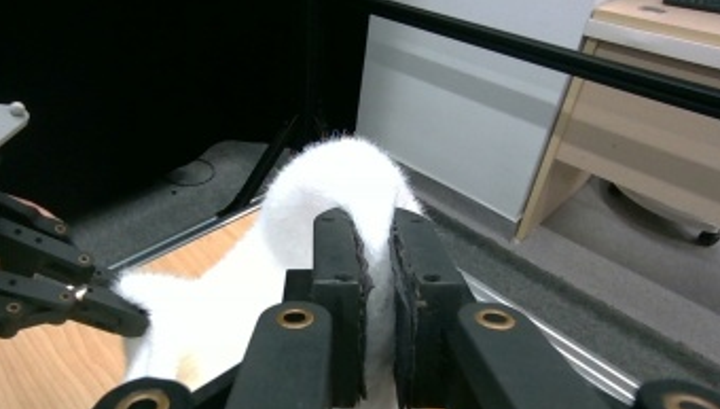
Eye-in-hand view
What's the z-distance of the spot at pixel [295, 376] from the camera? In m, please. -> 0.056
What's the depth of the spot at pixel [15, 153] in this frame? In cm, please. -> 118.4
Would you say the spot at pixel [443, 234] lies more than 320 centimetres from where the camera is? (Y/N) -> N
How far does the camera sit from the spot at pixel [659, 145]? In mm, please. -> 1185
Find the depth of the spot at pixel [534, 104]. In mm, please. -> 1338
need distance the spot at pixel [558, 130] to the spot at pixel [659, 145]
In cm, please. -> 24.4
